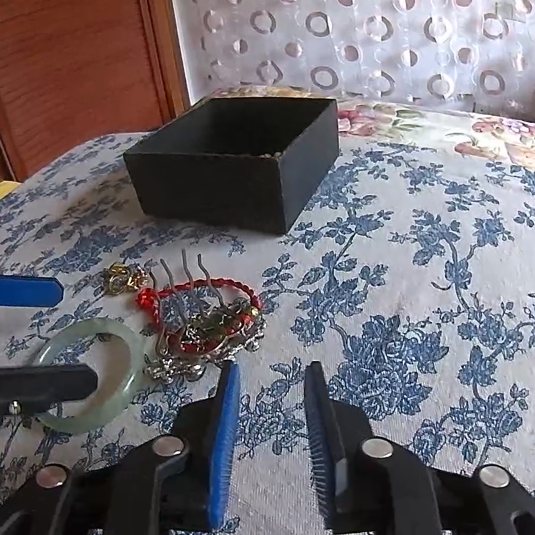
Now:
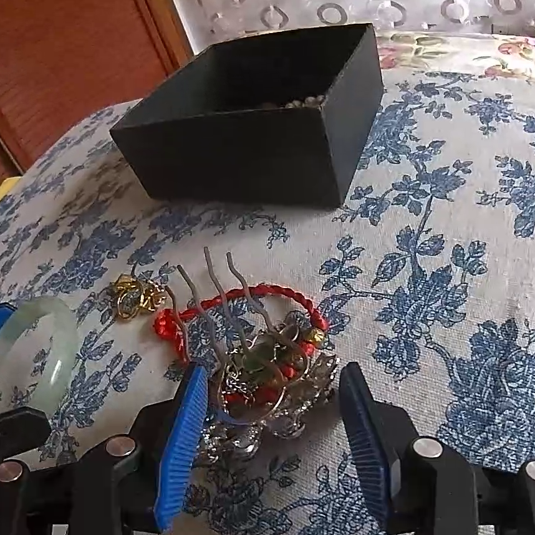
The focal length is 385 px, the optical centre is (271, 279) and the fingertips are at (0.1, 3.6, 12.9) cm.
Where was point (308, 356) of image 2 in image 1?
[245, 323]
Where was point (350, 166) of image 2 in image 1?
[298, 207]
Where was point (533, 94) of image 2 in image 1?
[465, 165]
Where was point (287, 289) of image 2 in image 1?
[238, 282]
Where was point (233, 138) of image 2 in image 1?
[214, 174]
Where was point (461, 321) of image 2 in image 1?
[358, 313]
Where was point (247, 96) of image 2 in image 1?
[229, 144]
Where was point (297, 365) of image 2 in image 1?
[236, 328]
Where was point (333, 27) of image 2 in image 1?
[306, 98]
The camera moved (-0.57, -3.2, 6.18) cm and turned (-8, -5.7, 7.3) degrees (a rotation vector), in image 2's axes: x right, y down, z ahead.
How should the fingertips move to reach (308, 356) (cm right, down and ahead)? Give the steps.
Same point in image 1: (245, 323)
Lens distortion: small
Corrected for the turn = (245, 323) rotated by (8, 5.7, -7.3) degrees = (286, 270)
Shift in y = 270 - 356 = -86 px
Pixels from centre = 270 - 279 = -9 px
Depth = (focal length * move down - pixels from centre * move ahead) / shift = (385 * (-3.2) - (-9) * 6.18) / (-86) = (-1232 - (-55.62)) / (-86) = -1176.38 / (-86) = 13.7 cm
Right of the camera = (x - centre x) * depth / focal length = (308 - 271) * 13.7 / 385 = 1.3 cm
Down from the camera = (y - centre y) * depth / focal length = (356 - 279) * 13.7 / 385 = 2.7 cm
From the fingertips = (right, down, depth) - fingertips = (1.3, 2.7, 13.7) - (0.1, 3.6, 12.9) = (1.2, -0.9, 0.8) cm
Between the fingers? maybe
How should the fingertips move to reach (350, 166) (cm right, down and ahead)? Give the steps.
Same point in image 1: (298, 207)
Lens distortion: too large to triangulate
Estimated depth ≈ 18.8 cm
Right of the camera ≈ 4.0 cm
Down from the camera ≈ -5.8 cm
From the fingertips = (right, down, depth) - fingertips = (4.0, -5.8, 18.8) - (0.1, 3.6, 12.9) = (3.9, -9.4, 5.9) cm
Between the fingers? no
